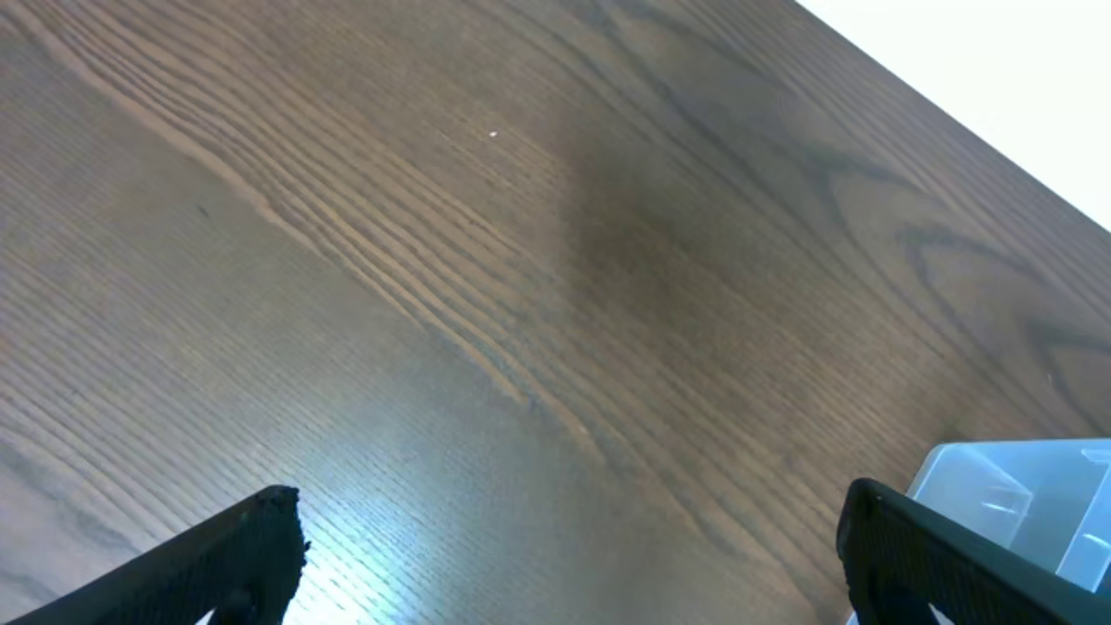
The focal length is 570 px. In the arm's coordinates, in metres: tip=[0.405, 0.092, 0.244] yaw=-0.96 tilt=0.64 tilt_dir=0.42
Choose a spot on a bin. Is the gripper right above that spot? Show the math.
Bin: pixel (1025, 495)
Going straight down, the gripper lands at: (500, 437)
Error right in the picture ≈ 0.320 m
Error up in the picture ≈ -0.034 m
Picture right, in the arm's axes = (cos(yaw), sin(yaw)) = (cos(-0.96), sin(-0.96)) = (0.574, -0.819)
Picture up, in the arm's axes = (-sin(yaw), cos(yaw)) = (0.819, 0.574)
Move = error right × picture right + error up × picture up = 0.320 × (0.574, -0.819) + (-0.034) × (0.819, 0.574) = (0.156, -0.282) m
New position = tip + move = (0.405, 0.092) + (0.156, -0.282) = (0.561, -0.190) m
Distance to move = √(0.156² + (-0.282)²) = 0.322 m
Lined up (within 0.02 m)? 0.322 ≥ 0.02, so no
